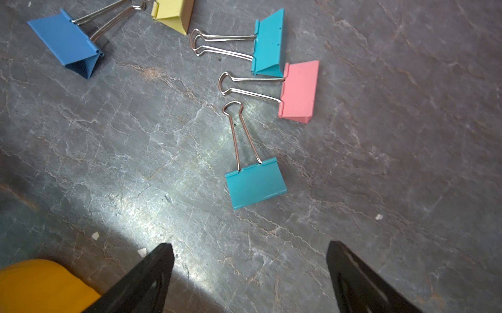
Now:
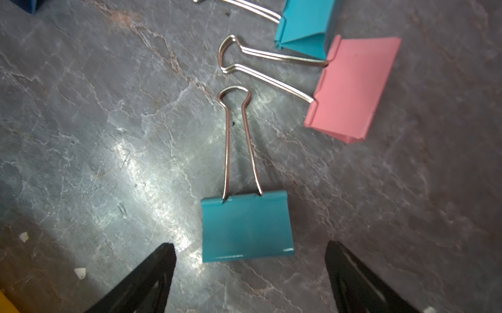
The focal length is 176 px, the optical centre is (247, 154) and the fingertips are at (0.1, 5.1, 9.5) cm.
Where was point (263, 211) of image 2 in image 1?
[264, 172]
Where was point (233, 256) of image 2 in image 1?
[250, 203]
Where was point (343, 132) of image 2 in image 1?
[300, 115]
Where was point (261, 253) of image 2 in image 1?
[267, 197]
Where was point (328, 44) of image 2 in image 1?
[282, 68]
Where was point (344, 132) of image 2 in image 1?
[300, 115]
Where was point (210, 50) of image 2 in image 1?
[212, 83]
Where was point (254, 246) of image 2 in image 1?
[262, 193]
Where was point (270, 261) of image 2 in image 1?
[275, 209]
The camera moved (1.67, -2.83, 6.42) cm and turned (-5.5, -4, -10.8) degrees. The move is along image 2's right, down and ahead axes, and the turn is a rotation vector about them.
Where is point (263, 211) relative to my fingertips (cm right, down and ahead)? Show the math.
Same point in image 1: (264, 172)
Lens distortion: small
With the camera's turn undone = (264, 172) rotated by (5.5, 4, 10.8) degrees = (274, 159)
Disparity in y = 159 - 211 = -52 px
Pixels from centre = 159 - 154 = 5 px
Depth = (focal length × move down - pixels from centre × move ahead) / disparity = (176 × (-2.83) - 5 × 6.42) / (-52) = (-498.08 - 32.1) / (-52) = -530.18 / (-52) = 10.2 cm
Right of the camera ≈ 0.9 cm
Down from the camera ≈ 3.1 cm
From the fingertips = (right, down, depth) - fingertips = (0.9, 3.1, 10.2) - (0.1, 5.1, 9.5) = (0.8, -2.0, 0.7) cm
Would the fingertips close on that exact spot? no
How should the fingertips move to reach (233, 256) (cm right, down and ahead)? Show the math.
Same point in image 1: (250, 203)
Lens distortion: small
With the camera's turn undone = (250, 203) rotated by (5.5, 4, 10.8) degrees = (255, 186)
Disparity in y = 186 - 256 = -70 px
Pixels from centre = 186 - 154 = 32 px
Depth = (focal length × move down - pixels from centre × move ahead) / disparity = (176 × (-2.83) - 32 × 6.42) / (-70) = (-498.08 - 205.44) / (-70) = -703.52 / (-70) = 10.1 cm
Right of the camera ≈ -0.8 cm
Down from the camera ≈ 5.5 cm
From the fingertips = (right, down, depth) - fingertips = (-0.8, 5.5, 10.1) - (0.1, 5.1, 9.5) = (-0.9, 0.4, 0.6) cm
Would the fingertips close on that exact spot? yes
